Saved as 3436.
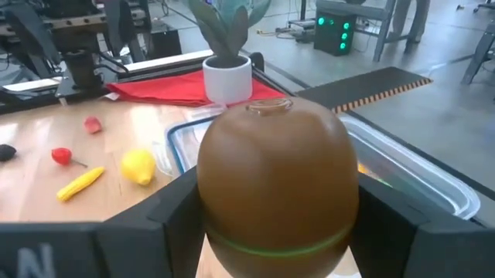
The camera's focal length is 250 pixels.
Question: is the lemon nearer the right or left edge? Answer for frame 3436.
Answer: left

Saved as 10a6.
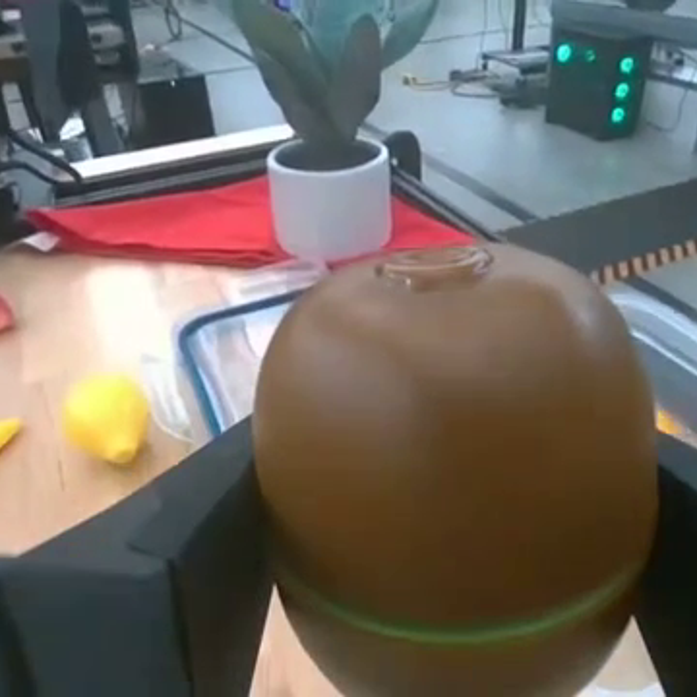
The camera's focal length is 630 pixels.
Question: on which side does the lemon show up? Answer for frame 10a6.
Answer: left

